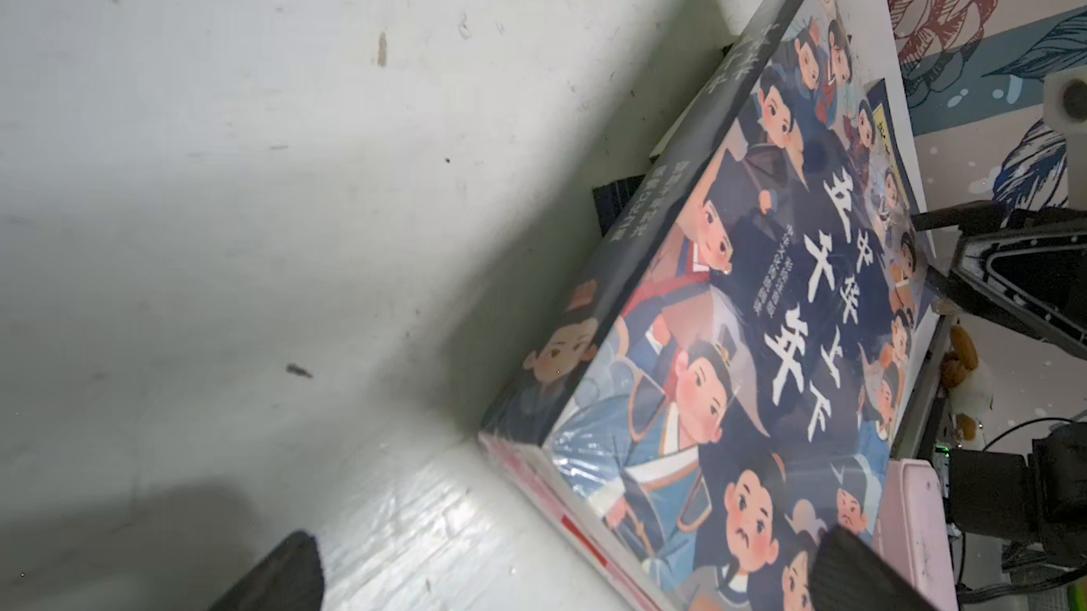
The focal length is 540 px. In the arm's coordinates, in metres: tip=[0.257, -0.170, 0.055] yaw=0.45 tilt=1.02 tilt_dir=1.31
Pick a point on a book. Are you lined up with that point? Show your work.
Book: pixel (738, 359)
Where the gripper would land if it went straight down: (418, 515)
Error right in the image ≈ 0.086 m
Error up in the image ≈ 0.034 m
Image right, in the arm's axes = (cos(yaw), sin(yaw)) = (cos(0.45), sin(0.45)) = (0.900, 0.435)
Image up, in the arm's axes = (-sin(yaw), cos(yaw)) = (-0.435, 0.900)
Move = error right × image right + error up × image up = 0.086 × (0.900, 0.435) + 0.034 × (-0.435, 0.900) = (0.063, 0.068) m
Goal = tip + move = (0.257, -0.170) + (0.063, 0.068) = (0.320, -0.102) m
Length of the move = √(0.063² + 0.068²) = 0.093 m
Lined up (within 0.02 m)? 0.093 ≥ 0.02, so no
